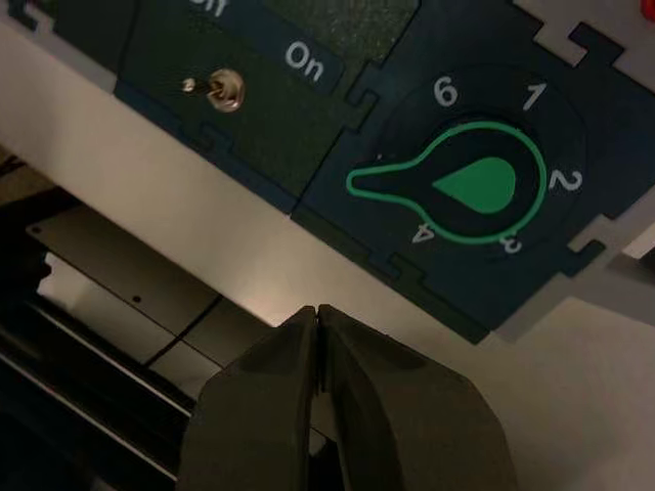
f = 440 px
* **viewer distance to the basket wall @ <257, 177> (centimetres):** Not in the image
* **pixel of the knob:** <487, 183>
